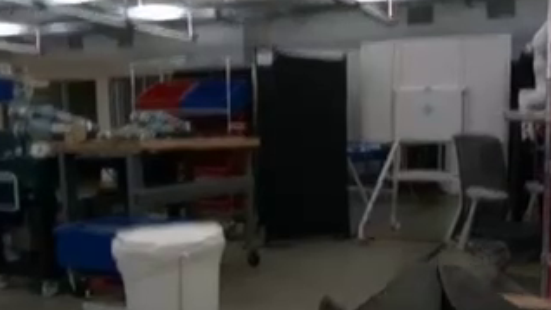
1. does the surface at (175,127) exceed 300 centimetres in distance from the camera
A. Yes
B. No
A
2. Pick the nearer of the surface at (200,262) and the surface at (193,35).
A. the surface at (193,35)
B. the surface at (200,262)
B
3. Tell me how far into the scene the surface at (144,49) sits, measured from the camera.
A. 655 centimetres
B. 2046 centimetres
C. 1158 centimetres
A
